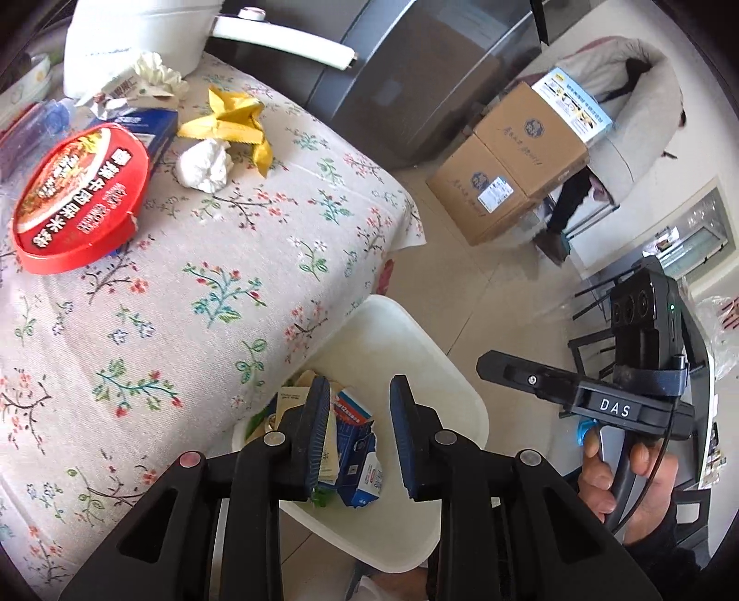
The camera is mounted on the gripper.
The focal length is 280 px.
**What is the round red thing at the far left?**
A red lid with Chinese writing

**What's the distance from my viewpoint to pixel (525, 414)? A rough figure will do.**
82 cm

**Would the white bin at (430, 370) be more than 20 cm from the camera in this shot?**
yes

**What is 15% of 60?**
15% of 60 is 9.

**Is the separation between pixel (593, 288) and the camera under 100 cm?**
no

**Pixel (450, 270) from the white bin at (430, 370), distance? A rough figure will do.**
66 cm

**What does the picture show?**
A gripper's black jaws reach over a white bin holding small packages, beside a table with a floral cloth and some litter on it, while a hand holds another gripper at the right.

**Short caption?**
Gripper above a white bin

